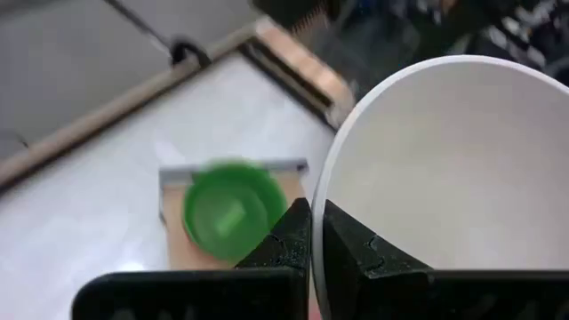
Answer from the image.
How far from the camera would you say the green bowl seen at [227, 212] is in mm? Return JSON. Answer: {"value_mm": 352}
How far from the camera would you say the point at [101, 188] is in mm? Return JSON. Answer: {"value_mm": 469}
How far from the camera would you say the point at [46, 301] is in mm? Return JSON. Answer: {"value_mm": 381}
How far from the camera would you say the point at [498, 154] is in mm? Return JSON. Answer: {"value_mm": 153}
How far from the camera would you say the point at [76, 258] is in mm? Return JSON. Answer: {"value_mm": 415}
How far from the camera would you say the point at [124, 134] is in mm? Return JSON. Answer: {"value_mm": 525}
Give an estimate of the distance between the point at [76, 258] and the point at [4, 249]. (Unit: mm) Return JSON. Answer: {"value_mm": 86}
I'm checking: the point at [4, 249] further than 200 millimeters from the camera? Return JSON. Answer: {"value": true}
